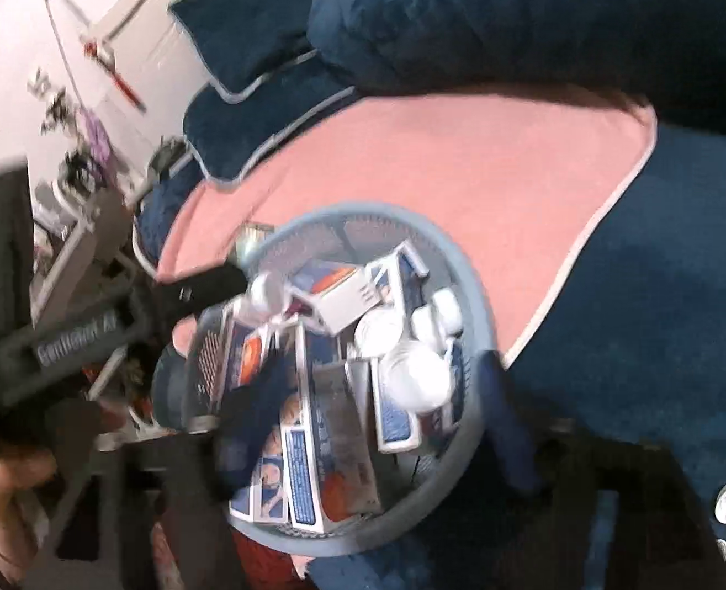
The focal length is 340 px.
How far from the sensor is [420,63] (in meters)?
0.394

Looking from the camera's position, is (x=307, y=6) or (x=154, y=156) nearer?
(x=307, y=6)

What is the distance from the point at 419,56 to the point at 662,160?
13.49 inches

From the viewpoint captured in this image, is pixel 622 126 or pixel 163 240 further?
pixel 163 240

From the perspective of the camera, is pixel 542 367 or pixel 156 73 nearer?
pixel 542 367

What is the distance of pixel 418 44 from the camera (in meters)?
0.368

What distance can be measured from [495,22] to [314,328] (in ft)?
1.284

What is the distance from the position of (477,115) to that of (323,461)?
1.431 ft

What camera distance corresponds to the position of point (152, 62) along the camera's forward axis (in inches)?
23.61

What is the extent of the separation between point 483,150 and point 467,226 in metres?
0.121

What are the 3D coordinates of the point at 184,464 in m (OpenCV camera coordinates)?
(-0.044, 0.041, 0.067)

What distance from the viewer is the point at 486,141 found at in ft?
1.173

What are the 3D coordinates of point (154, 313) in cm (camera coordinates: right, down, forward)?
(-9.2, 0.9, 13.0)

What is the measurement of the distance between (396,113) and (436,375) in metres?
0.454

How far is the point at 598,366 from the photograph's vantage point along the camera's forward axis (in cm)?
18.8

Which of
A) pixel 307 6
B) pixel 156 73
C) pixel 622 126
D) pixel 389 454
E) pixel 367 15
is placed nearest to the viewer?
pixel 389 454

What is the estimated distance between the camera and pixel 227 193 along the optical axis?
57.1 centimetres

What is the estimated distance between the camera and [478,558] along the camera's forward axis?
0.529ft

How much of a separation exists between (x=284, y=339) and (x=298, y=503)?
0.097 metres

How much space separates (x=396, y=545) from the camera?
0.190m

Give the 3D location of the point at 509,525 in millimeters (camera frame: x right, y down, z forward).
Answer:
(90, 148, 165)

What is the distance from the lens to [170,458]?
0.069 m

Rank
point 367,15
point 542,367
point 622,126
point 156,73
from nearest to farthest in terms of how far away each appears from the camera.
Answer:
1. point 542,367
2. point 622,126
3. point 367,15
4. point 156,73
